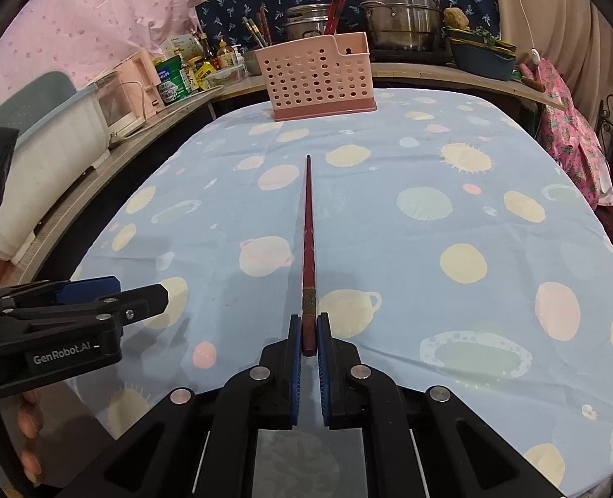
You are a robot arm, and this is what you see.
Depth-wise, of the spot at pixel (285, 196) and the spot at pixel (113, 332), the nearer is the spot at pixel (113, 332).
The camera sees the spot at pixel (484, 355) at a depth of 4.3 inches.
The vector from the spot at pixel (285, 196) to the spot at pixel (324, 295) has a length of 4.8 inches.
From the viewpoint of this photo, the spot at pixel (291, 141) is 13.2 inches away.
